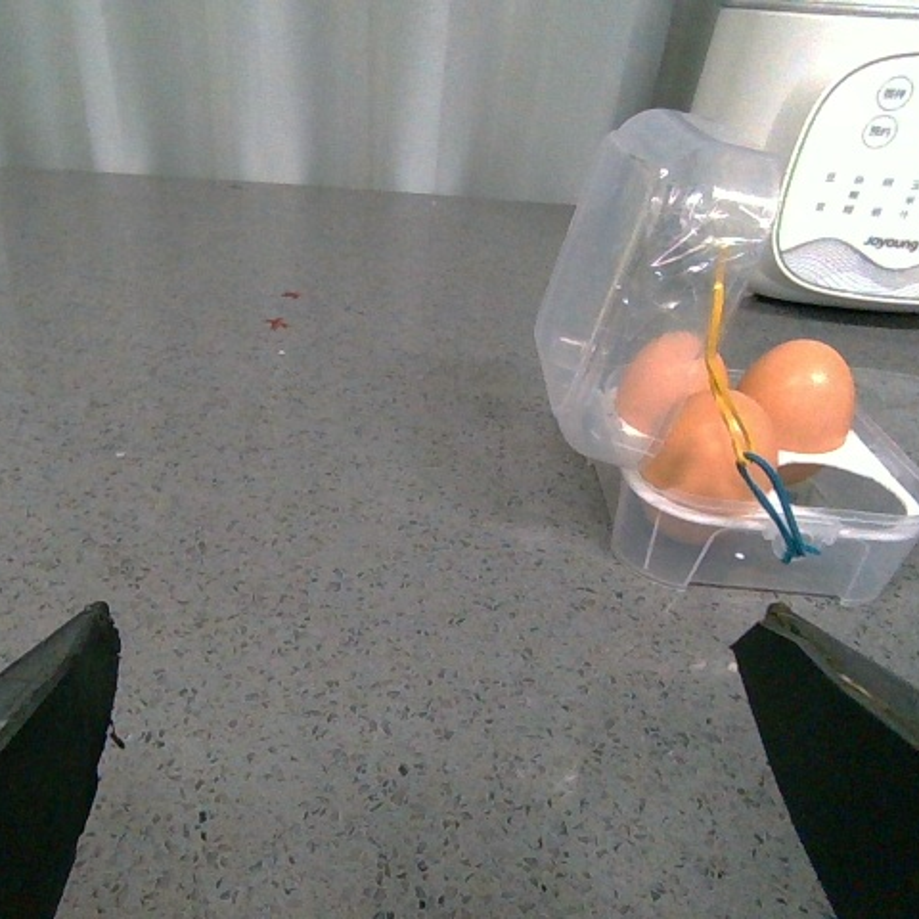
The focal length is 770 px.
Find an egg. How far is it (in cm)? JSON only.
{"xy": [803, 381], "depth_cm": 27.5}
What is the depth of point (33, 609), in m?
0.235
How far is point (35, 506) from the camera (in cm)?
28.0
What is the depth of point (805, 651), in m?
0.087
